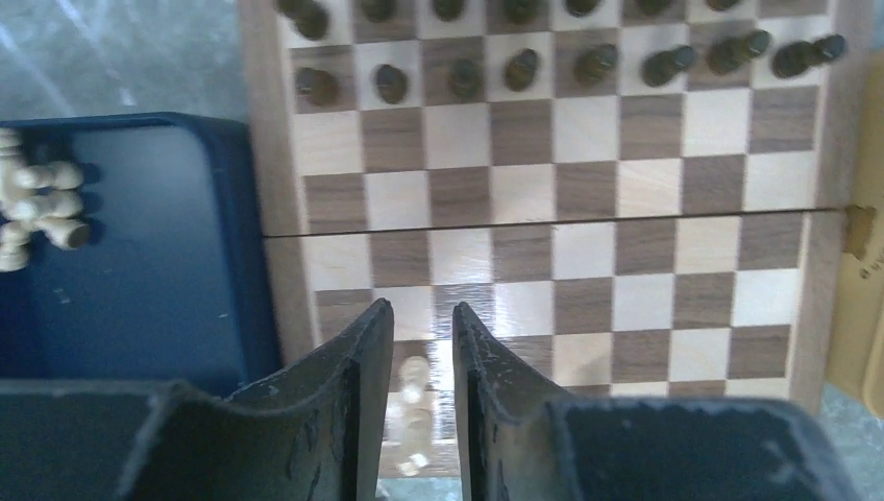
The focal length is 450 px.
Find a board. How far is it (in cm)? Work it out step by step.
Position in the image: (612, 209)
Edges: (269, 237), (840, 237)
Apparent size = 840 − 269 = 571 px
Physical size ≈ 28.4 cm
Distance = focal length × physical size ÷ apparent size = 450 × 28.4 ÷ 571 = 22.4 cm
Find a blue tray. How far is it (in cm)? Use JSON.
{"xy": [142, 307], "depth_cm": 26.4}
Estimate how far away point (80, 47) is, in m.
0.236
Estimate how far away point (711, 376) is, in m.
0.237
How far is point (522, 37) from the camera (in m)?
0.205
